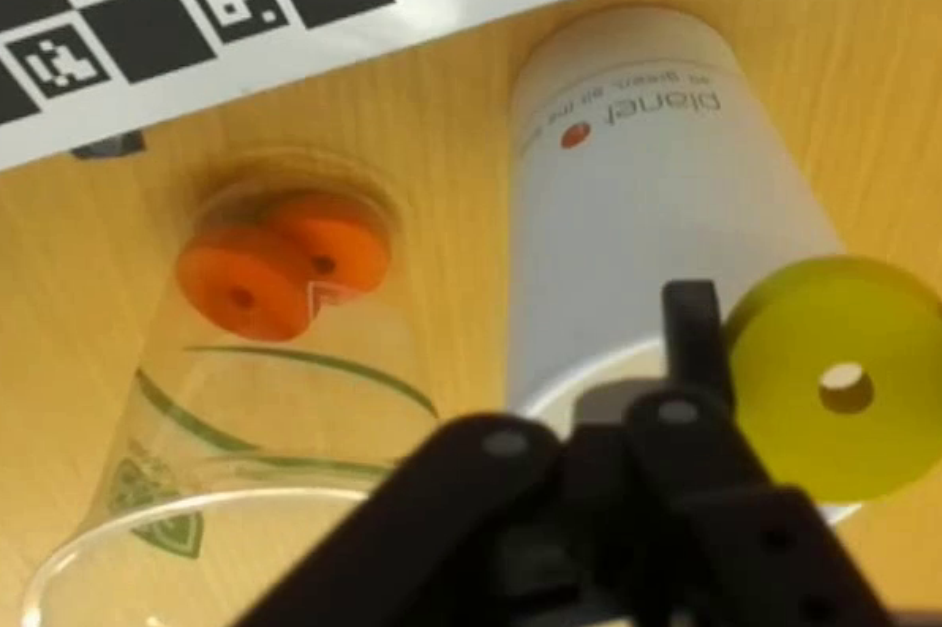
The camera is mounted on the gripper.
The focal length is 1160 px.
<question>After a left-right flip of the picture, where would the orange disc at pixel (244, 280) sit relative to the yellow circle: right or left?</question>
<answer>Right.</answer>
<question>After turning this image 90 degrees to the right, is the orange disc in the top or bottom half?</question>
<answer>Top.</answer>
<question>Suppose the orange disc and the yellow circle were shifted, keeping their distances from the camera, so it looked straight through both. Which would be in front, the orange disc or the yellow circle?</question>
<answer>The yellow circle.</answer>
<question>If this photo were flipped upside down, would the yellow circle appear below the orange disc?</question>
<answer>No.</answer>
